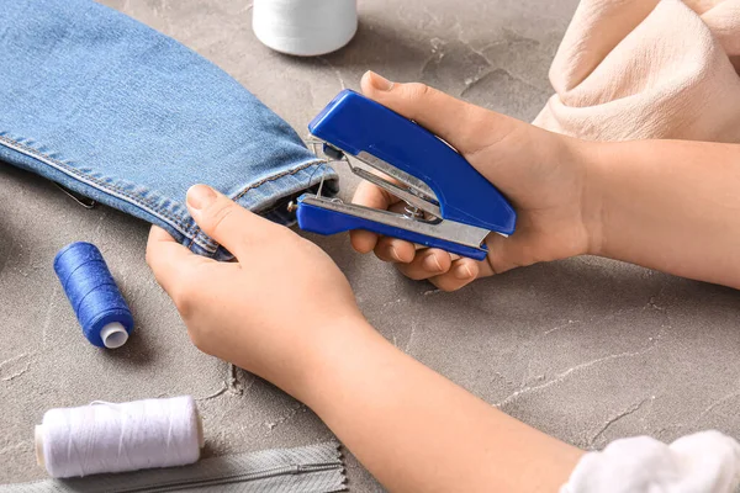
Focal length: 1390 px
I'm curious how long the white thread spool at column 119, row 436 is. Tell me briefly. around 73 mm
Estimate the true distance between the white thread spool at column 119, row 436 and the blue thread spool at column 94, row 295. Tell me briefly. Somewhere around 86 mm.
Could you estimate how far the blue thread spool at column 94, row 295 is from the camera? Answer in a sentence. That's 668 mm.
is the blue thread spool at column 94, row 295 thinner than 10 mm across no
Any idea how wide the white thread spool at column 119, row 436 is? Tell me briefly. Around 30 mm across.
